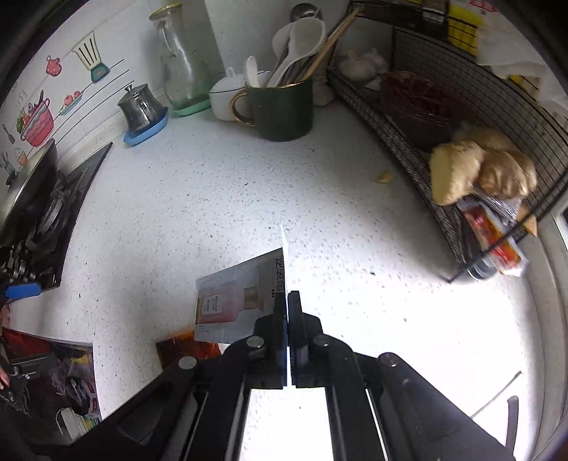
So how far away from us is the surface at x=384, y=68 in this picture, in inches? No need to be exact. About 10 inches.
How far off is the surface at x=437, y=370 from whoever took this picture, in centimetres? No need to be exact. About 14 centimetres.
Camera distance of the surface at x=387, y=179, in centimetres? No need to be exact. About 24 centimetres.
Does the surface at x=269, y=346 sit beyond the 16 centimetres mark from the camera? No.
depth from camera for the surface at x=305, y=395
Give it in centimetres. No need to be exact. About 15 centimetres.
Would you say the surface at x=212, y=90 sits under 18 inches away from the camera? Yes.
